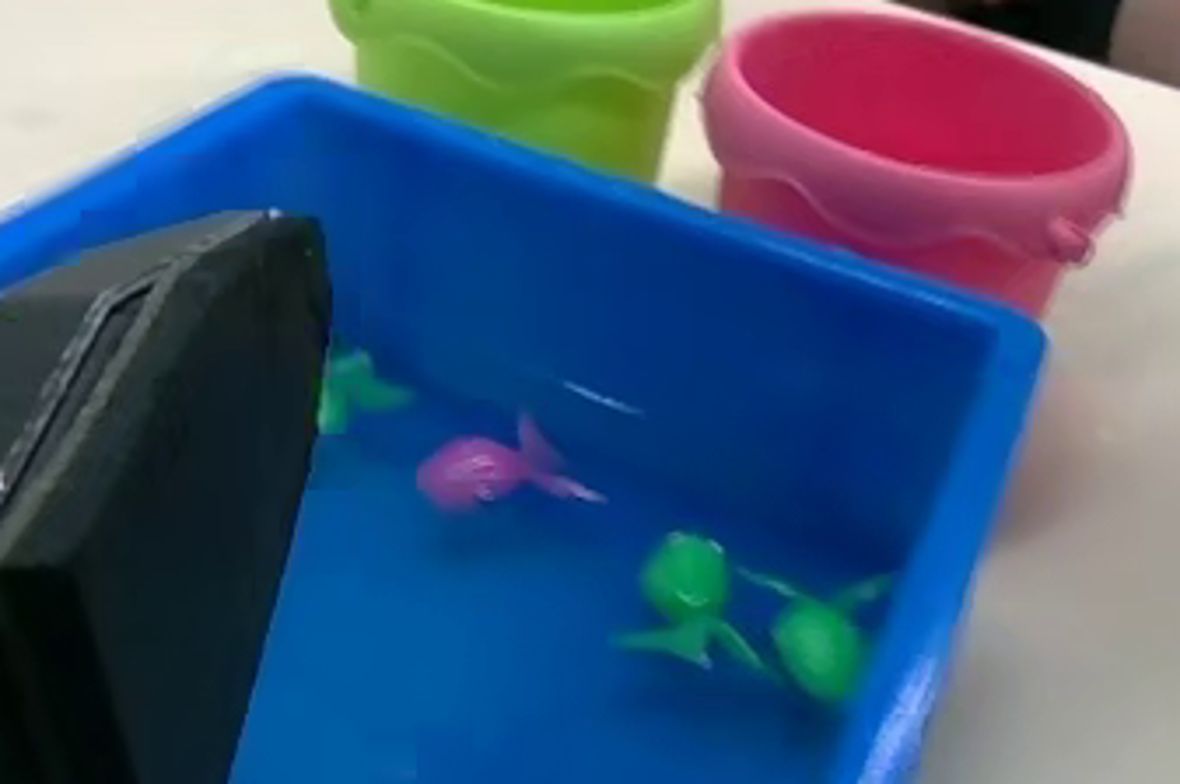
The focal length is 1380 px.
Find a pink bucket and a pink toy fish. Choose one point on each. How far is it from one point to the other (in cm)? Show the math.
Pink bucket: pixel (894, 180), depth ≈ 31.6 cm
Pink toy fish: pixel (467, 477), depth ≈ 31.5 cm
Offset across the image ≈ 12.0 cm
Depth offset = 31.6 − 31.5 = 0.1 cm
Distance = √(offset across the image² + depth offset²) = √(12.0² + 0.1²) = 12.0 cm
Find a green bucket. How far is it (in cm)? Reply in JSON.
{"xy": [544, 22], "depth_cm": 35.1}
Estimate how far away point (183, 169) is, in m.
0.296
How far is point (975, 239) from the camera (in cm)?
32.0
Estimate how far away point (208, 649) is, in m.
0.073
